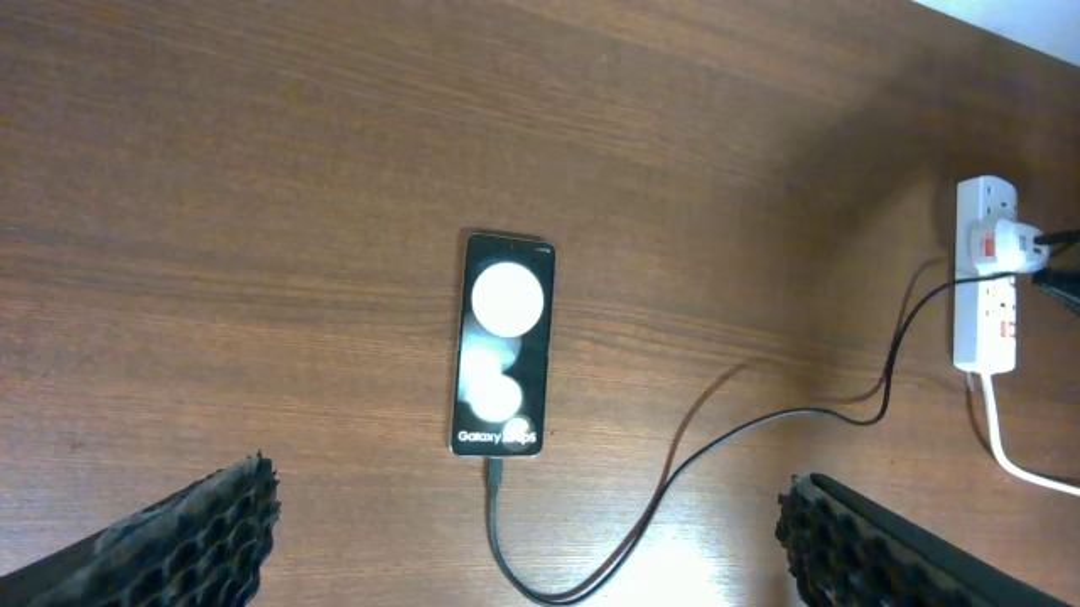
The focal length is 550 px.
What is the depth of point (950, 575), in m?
0.063
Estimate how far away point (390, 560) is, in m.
0.384
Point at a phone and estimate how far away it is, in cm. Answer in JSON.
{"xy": [508, 277], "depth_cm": 42.0}
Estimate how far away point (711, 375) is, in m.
0.477
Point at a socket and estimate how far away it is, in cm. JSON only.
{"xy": [984, 311], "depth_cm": 55.6}
